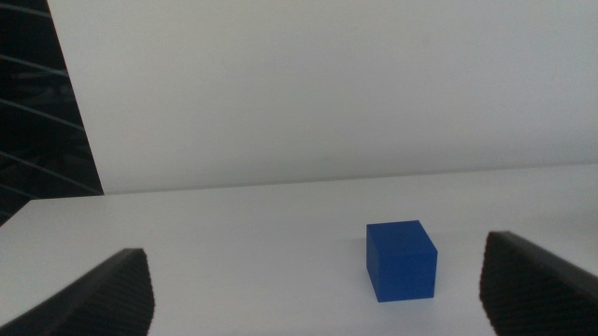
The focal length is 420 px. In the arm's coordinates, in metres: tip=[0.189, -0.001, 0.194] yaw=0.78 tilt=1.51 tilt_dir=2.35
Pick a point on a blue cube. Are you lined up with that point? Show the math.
Blue cube: pixel (402, 259)
Spot straight below the gripper: below the picture
Gap right in the picture ~ 0.078 m
Gap up in the picture ~ 0.191 m
Picture right, in the arm's axes = (cos(yaw), sin(yaw)) = (cos(0.78), sin(0.78)) = (0.711, 0.703)
Picture up, in the arm's axes = (-sin(yaw), cos(yaw)) = (-0.703, 0.711)
Move = gap right * picture right + gap up * picture up = 0.078 * (0.711, 0.703) + 0.191 * (-0.703, 0.711) = (-0.079, 0.191) m
New position = tip + move = (0.189, -0.001) + (-0.079, 0.191) = (0.110, 0.190) m
Distance to move = sqrt((-0.079)**2 + 0.191**2) = 0.207 m
Lined up (within 0.02 m)? 0.207 >= 0.02, so no
